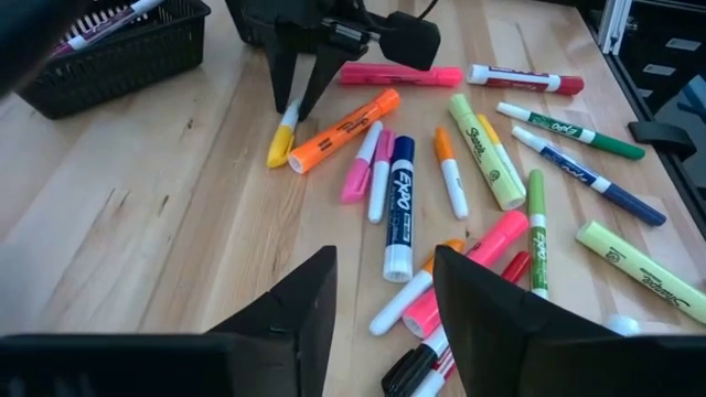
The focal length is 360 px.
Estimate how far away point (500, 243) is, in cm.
23.9
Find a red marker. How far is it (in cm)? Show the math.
Location: (491, 76)
Edge pixels: (467, 73), (582, 87)
Apparent size = √((582 - 467)² + (87 - 73)²) = 116 px
Physical size ≈ 12.1 cm
Distance from the camera = focal length × physical size / apparent size = 360 × 12.1 / 116 = 37.6 cm
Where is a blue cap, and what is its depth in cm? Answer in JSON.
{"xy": [403, 153], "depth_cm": 27.3}
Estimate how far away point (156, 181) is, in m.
0.25
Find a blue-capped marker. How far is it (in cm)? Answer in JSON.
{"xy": [581, 172], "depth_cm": 29.5}
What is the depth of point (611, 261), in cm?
25.4
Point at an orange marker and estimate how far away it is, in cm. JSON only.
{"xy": [329, 139], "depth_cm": 27.7}
